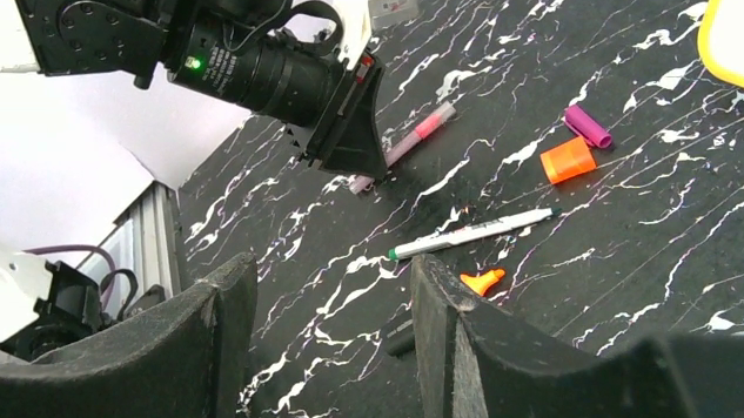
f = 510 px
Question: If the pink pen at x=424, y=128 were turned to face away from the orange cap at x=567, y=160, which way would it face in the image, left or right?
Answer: Left

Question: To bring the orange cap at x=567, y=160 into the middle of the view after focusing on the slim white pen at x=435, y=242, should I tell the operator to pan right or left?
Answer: Right

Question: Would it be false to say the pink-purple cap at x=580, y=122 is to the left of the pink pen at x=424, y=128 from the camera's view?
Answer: Yes

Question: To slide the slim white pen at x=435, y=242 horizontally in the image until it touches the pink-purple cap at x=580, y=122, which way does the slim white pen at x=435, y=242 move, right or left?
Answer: Right

